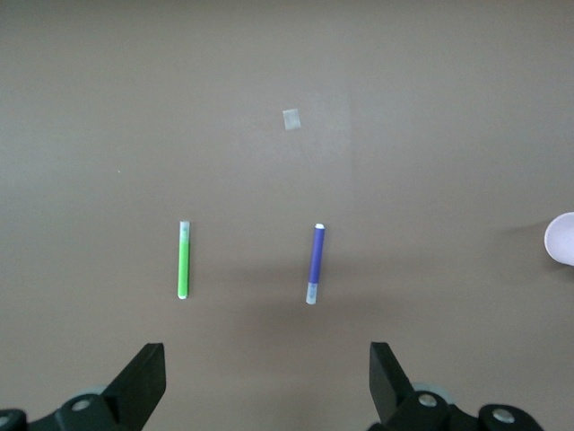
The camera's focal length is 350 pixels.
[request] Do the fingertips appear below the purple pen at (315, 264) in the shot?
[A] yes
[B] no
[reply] [A] yes
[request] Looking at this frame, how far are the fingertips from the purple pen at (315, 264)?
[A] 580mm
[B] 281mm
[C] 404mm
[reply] [C] 404mm
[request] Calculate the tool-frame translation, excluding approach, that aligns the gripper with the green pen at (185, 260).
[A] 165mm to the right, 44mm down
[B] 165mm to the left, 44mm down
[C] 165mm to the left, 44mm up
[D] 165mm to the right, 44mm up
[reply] [B] 165mm to the left, 44mm down
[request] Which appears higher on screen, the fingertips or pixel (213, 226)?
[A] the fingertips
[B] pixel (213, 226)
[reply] [B] pixel (213, 226)
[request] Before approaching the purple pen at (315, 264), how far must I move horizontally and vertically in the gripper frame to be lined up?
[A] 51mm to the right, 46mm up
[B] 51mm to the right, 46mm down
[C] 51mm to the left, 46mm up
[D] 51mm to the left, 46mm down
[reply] [B] 51mm to the right, 46mm down
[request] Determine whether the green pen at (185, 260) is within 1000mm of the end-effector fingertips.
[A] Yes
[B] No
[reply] [A] Yes
